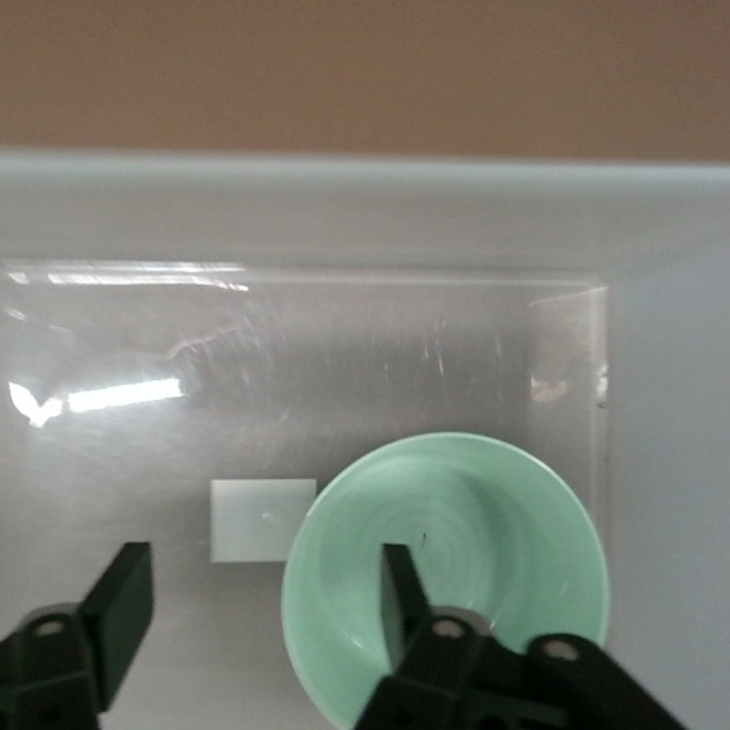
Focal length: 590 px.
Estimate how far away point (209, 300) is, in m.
0.259
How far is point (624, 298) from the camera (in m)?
0.257
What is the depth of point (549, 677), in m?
0.100
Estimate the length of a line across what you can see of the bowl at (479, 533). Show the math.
Actual span ≈ 12.3 cm
Edge pixels: (282, 615), (588, 513)
Span in the image = √((588 − 282)² + (615 − 513)²) = 323 px
